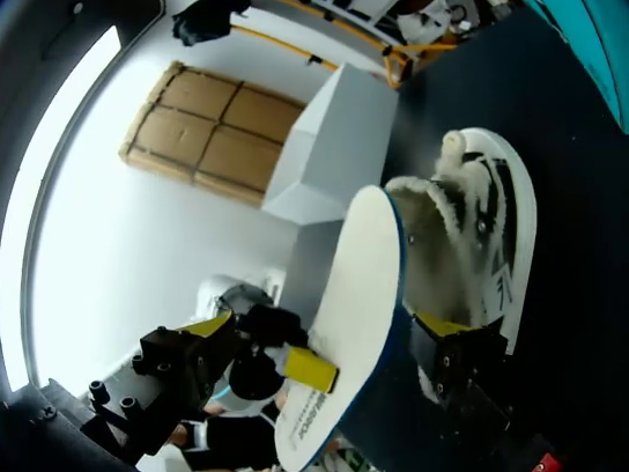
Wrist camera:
Q1. Could you estimate how far the shoe at pixel (475,229) is from the camera? Measure in millimeters. A rough figure will do.
A1. 129 mm

Q2. I'd like the distance from the camera to the insole at pixel (354,317). Measure in millimeters. A rough figure will do.
A2. 150 mm

Q3. What is the depth value of the point at (494,76)? Measure in millimeters. A rough figure will do.
A3. 213 mm

Q4. depth of the point at (374,218)
Measure in millimeters. A rough figure will do.
A4. 156 mm

Q5. farther from camera: the point at (308,168) or the point at (454,182)?
A5. The point at (308,168)

Q6. I want the one farther from the camera, the point at (481,309) or the point at (376,384).
A6. The point at (376,384)

Q7. Depth of the point at (415,116) from the viewer? Measure in millimeters. A rough figure will do.
A7. 376 mm

